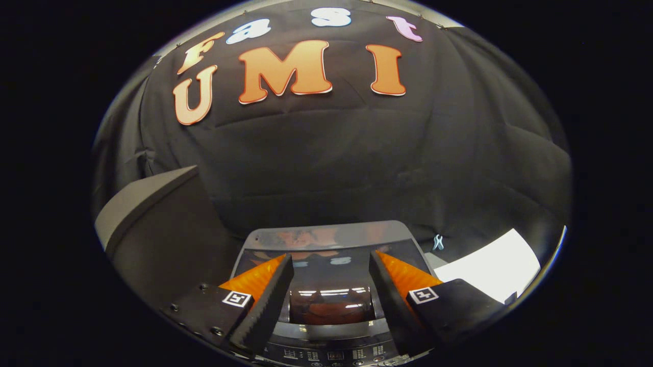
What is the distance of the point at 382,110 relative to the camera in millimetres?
584

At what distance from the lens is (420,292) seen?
63 millimetres

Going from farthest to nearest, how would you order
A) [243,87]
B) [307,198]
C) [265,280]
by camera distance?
[307,198], [243,87], [265,280]

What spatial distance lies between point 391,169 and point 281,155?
19.33 inches

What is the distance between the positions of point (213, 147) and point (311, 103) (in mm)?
486

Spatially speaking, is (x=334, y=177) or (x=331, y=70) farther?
(x=334, y=177)

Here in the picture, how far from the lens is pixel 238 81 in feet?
1.481

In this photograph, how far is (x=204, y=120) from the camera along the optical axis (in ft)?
1.668

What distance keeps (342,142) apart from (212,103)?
24.57 inches

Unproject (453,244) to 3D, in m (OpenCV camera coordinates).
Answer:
(1.065, 0.583, 1.041)

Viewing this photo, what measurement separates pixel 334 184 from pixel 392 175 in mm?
274

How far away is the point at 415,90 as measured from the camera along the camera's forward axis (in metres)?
0.536

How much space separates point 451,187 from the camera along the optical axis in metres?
0.803

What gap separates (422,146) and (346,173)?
0.400 m

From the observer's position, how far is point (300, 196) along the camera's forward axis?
738 mm

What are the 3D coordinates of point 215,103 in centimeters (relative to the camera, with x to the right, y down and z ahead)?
(-50.0, -41.2, 48.0)

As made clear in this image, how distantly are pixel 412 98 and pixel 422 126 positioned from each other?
158mm

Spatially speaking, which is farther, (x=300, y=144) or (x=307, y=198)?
(x=307, y=198)

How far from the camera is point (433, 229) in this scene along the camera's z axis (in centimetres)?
99.0

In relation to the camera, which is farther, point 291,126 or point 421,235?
point 421,235

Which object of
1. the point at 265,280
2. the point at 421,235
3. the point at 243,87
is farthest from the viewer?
the point at 421,235

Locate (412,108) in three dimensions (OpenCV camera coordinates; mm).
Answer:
(361, -395, 581)

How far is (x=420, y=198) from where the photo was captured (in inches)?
32.62
